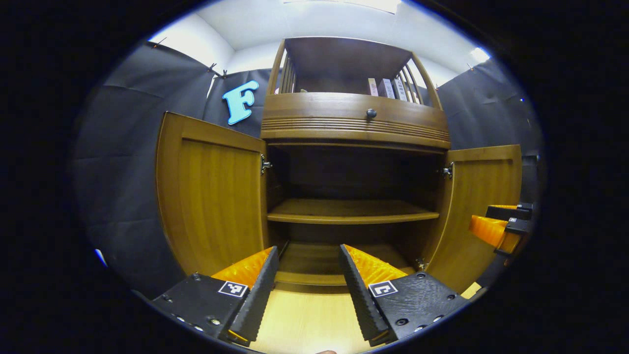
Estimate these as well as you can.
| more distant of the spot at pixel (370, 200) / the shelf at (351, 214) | The spot at pixel (370, 200) |
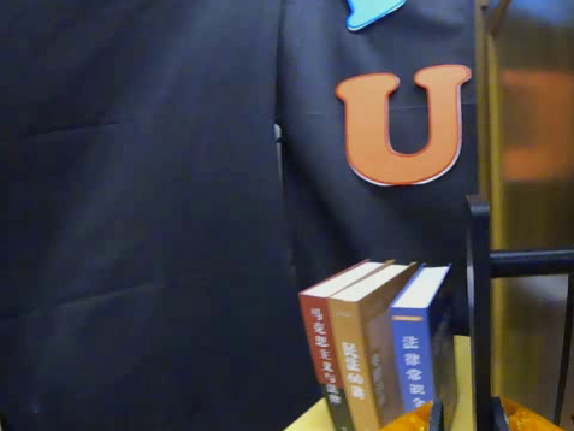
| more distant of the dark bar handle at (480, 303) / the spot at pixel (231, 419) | The spot at pixel (231, 419) |
